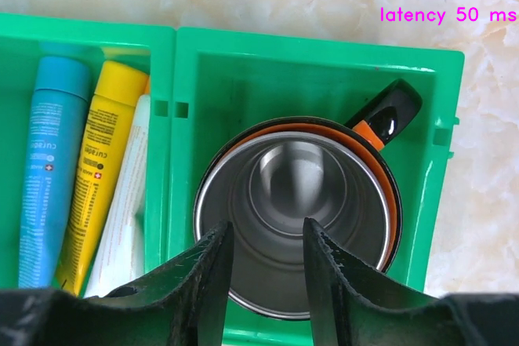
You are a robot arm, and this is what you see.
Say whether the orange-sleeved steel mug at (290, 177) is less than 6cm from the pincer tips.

Yep.

